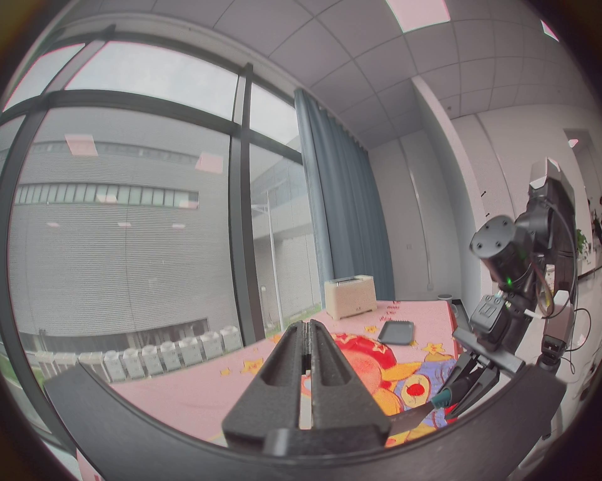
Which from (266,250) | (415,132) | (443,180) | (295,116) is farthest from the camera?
(415,132)

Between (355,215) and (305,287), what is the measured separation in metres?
0.914

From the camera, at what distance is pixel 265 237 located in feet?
3.732

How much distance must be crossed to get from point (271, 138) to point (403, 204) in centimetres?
225.4

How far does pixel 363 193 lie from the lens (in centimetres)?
202.4

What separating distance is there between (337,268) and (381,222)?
1638 mm

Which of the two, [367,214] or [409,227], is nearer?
[367,214]

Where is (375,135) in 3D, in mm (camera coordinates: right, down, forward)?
(1276, -1800, 2337)

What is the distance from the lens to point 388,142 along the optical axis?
2.472 m

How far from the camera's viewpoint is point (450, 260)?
1871 millimetres

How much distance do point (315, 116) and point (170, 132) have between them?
4.404 feet

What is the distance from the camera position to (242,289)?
2.840 ft

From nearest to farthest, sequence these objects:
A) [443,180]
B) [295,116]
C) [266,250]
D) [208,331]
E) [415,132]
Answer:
[208,331]
[266,250]
[295,116]
[443,180]
[415,132]

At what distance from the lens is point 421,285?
2.164 m

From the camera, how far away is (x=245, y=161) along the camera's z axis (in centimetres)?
94.1

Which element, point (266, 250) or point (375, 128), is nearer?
point (266, 250)

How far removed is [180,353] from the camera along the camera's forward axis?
619 mm

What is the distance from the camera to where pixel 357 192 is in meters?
1.862

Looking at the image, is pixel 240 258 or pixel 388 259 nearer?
pixel 240 258

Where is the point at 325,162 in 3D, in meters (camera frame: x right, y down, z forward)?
(0.214, -0.685, 1.336)

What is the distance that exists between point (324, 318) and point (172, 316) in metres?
0.769

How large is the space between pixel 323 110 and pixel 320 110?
0.044 metres

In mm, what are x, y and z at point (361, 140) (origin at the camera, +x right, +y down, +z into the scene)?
(1064, -1758, 2491)
